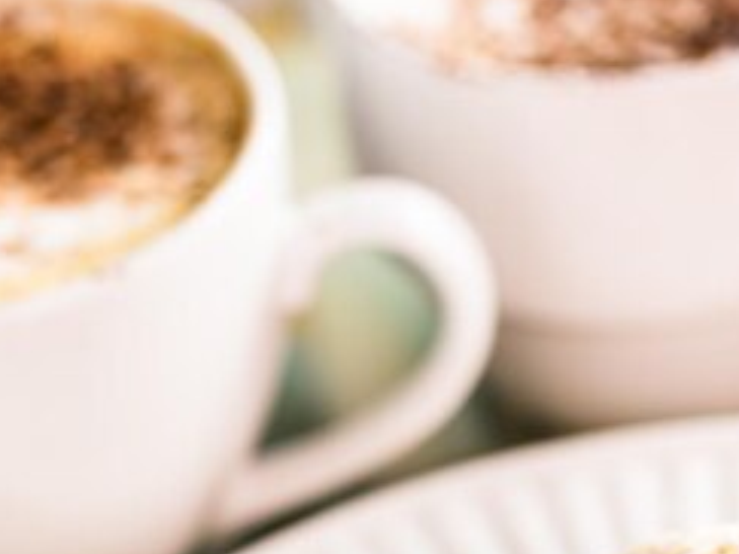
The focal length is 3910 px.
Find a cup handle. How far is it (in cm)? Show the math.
Position in the image: (409, 397)
Edge pixels: (260, 525), (436, 196)
Apparent span = sqrt((436 - 260)^2 + (525 - 196)^2) = 373 px
Actual span: about 5.1 cm
Depth = focal length * actual span / apparent span = 3910 * 5.1 / 373 = 53.5 cm
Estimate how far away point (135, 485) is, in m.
0.520
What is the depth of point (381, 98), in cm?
54.5
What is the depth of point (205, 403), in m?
0.520
